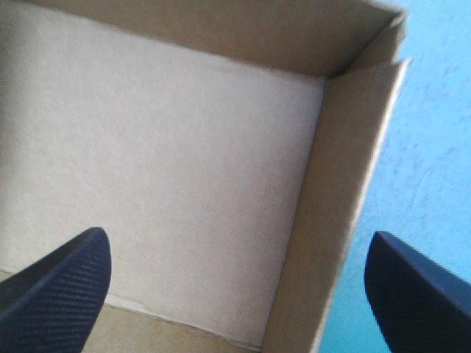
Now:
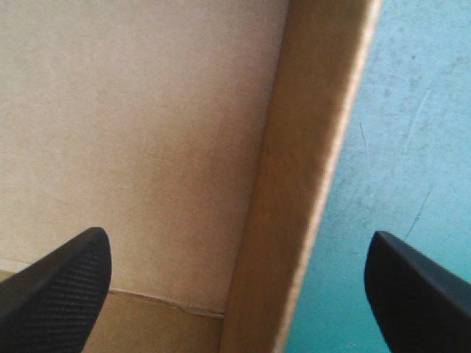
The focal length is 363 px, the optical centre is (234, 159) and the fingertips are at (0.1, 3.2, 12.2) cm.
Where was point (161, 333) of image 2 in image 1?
out of view
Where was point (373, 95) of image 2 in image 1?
[385, 173]
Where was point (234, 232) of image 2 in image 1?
[272, 276]
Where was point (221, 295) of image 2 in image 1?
[259, 331]
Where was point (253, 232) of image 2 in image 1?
[292, 274]
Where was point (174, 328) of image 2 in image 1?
out of view
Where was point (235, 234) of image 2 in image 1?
[273, 278]
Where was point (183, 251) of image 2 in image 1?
[230, 290]
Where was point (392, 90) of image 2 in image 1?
[399, 169]
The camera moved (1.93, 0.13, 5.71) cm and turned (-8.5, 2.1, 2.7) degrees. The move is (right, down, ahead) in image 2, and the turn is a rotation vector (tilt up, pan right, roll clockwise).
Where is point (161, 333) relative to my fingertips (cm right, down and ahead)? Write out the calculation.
Same point in image 1: out of view, so can't triangulate
Estimated depth ≈ 18.8 cm
Right of the camera = (x − centre x) × depth / focal length = (161 − 234) × 18.8 / 363 = -3.8 cm
Down from the camera = (y − centre y) × depth / focal length = (333 − 159) × 18.8 / 363 = 9.0 cm
From the fingertips = (right, down, depth) − fingertips = (-3.8, 9.0, 18.8) − (0.1, 3.2, 12.2) = (-3.9, 5.8, 6.6) cm
Between the fingers? no
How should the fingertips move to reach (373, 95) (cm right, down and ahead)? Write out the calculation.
Same point in image 1: (385, 173)
Lens distortion: small
Corrected for the turn = (385, 173) rotated by (8.5, -2.1, -2.7) degrees = (370, 112)
Shift in y = 112 − 95 = 17 px
Pixels from centre = 112 − 159 = -47 px
Depth = (focal length × move down − pixels from centre × move ahead) / shift = (363 × 0.13 − (-47) × 5.71) / 17 = (47.19 − (-268.37)) / 17 = 315.56 / 17 = 18.6 cm
Right of the camera = (x − centre x) × depth / focal length = (373 − 234) × 18.6 / 363 = 7.1 cm
Down from the camera = (y − centre y) × depth / focal length = (95 − 159) × 18.6 / 363 = -3.3 cm
From the fingertips = (right, down, depth) − fingertips = (7.1, -3.3, 18.6) − (0.1, 3.2, 12.2) = (7.0, -6.5, 6.4) cm
Between the fingers? no
